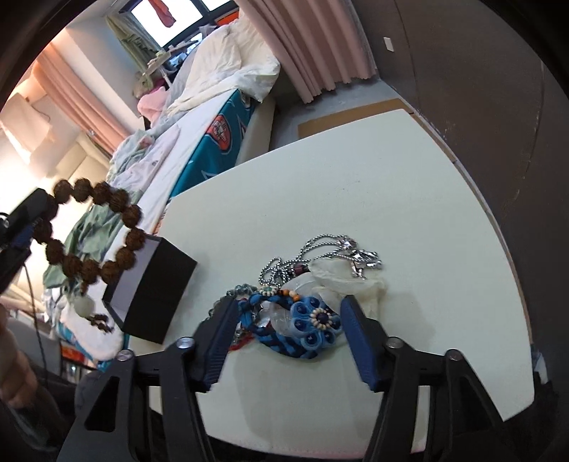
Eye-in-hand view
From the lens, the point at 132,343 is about 23.5 cm away.
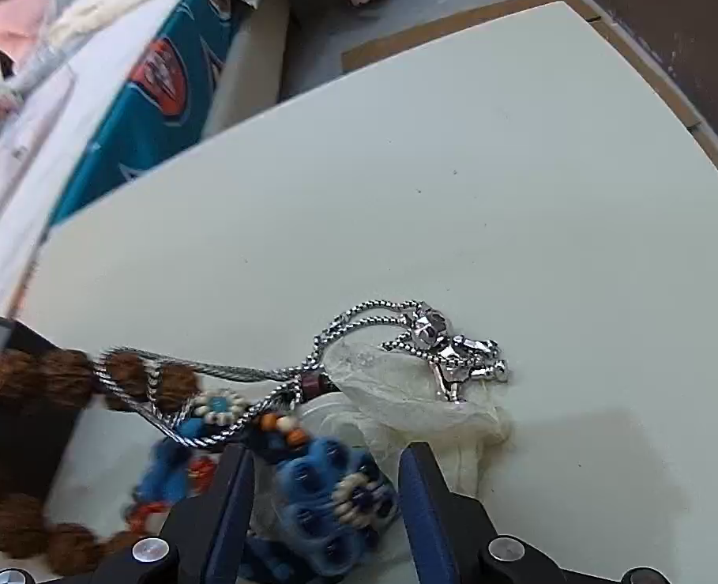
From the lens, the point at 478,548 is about 7.7 cm away.
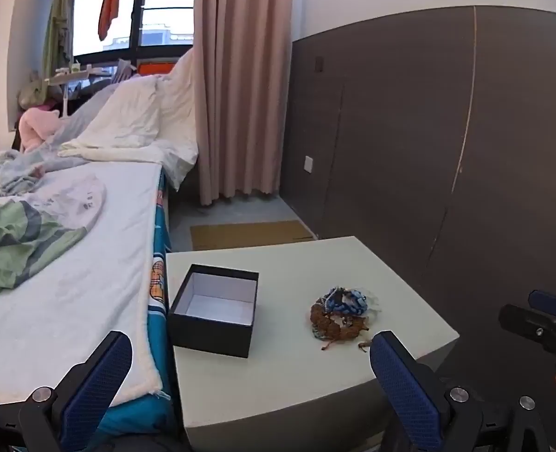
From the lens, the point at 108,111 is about 146.9 cm away.
